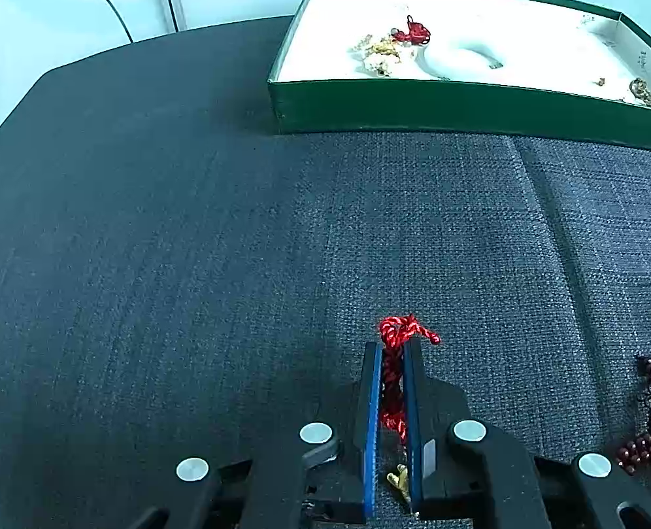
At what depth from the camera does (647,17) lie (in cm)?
30.5

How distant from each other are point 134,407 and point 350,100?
0.601 feet

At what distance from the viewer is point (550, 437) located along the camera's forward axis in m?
0.119

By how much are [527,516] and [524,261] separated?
5.30 inches

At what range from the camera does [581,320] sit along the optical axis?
0.470ft

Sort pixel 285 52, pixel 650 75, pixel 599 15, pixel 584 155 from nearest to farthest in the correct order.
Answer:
1. pixel 584 155
2. pixel 285 52
3. pixel 650 75
4. pixel 599 15

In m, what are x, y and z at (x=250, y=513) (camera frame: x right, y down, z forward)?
(-0.014, 0.040, 0.055)

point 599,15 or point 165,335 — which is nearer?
point 165,335

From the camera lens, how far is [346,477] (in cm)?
6.8

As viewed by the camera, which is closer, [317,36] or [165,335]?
[165,335]

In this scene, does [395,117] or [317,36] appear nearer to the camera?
[395,117]

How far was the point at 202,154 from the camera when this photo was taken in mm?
227

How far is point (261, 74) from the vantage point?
27.7 cm

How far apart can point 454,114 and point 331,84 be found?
2.79 inches

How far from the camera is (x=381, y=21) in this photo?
0.317 meters

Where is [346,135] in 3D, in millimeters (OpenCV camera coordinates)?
(11, -74, 222)

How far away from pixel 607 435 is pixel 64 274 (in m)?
0.268

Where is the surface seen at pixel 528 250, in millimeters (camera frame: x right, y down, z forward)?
(91, -6, 165)

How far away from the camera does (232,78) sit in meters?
0.279

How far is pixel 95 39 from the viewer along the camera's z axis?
0.393 m

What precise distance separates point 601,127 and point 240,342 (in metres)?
0.236

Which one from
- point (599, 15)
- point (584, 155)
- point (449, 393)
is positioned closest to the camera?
point (449, 393)

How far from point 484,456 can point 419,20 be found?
1.200ft
